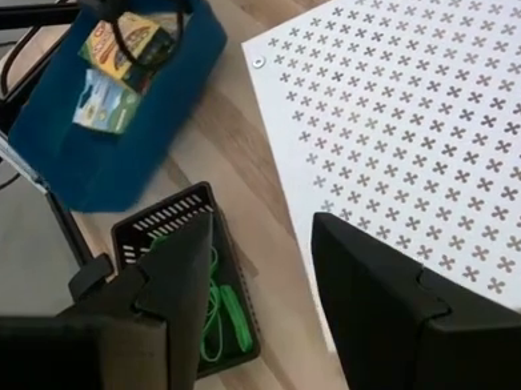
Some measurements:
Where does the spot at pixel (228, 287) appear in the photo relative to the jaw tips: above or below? below
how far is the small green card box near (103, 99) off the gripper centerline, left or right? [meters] left by 0.153 meters
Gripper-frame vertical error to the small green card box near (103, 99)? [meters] down by 0.065 meters
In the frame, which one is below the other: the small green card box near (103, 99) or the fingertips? the fingertips
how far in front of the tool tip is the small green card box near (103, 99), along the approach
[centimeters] 41.5 centimeters
